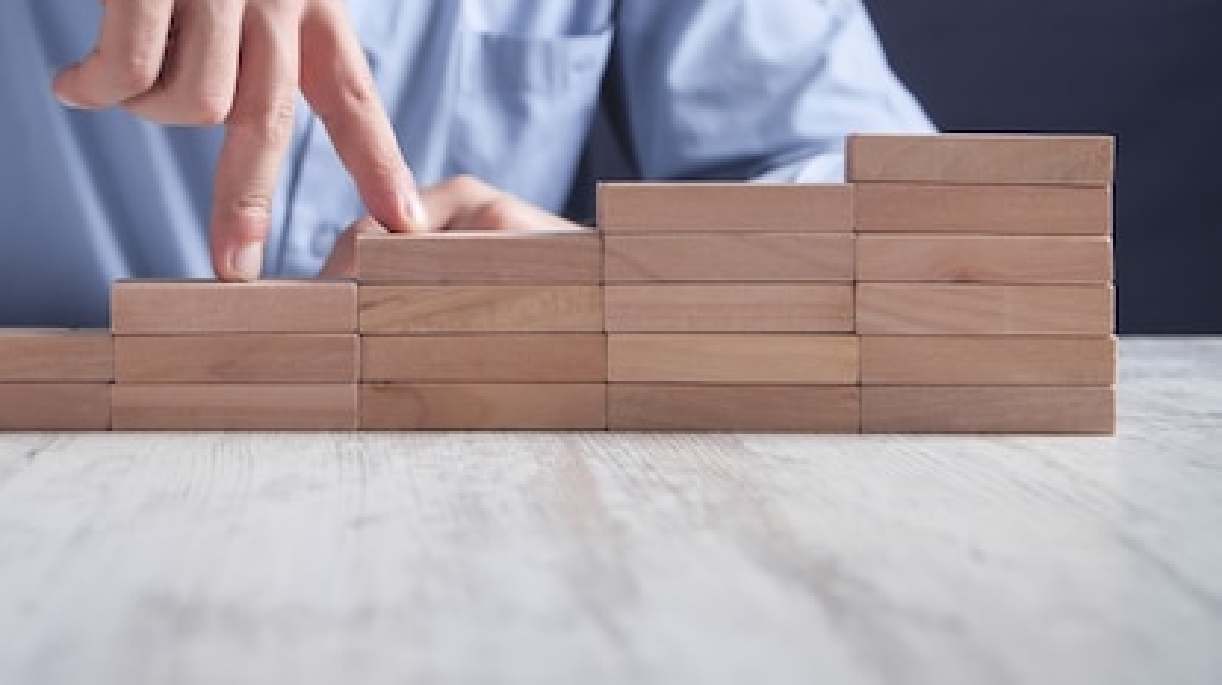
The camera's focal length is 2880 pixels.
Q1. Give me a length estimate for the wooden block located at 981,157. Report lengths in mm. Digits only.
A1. 75

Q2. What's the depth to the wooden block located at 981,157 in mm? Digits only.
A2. 814

